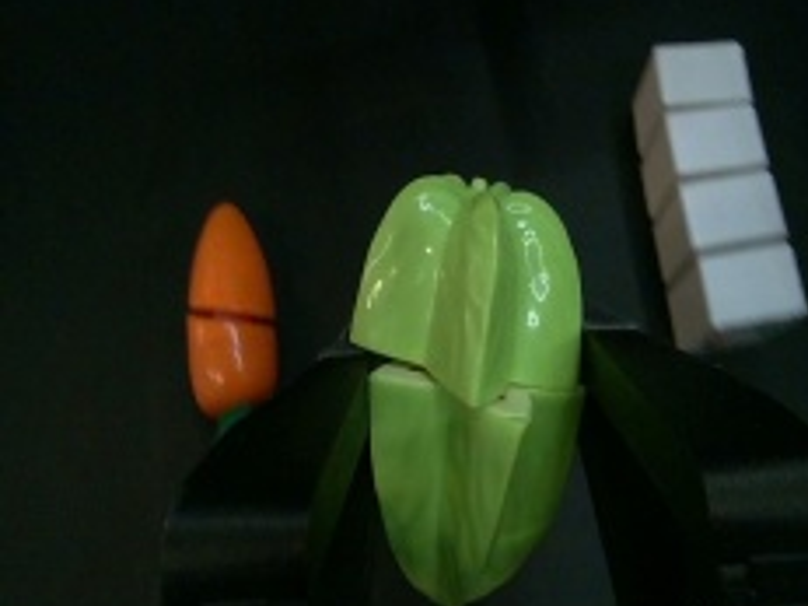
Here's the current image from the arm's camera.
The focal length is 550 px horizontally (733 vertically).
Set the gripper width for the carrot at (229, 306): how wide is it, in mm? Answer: ~33 mm
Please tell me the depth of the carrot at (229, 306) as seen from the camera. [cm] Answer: ~21 cm
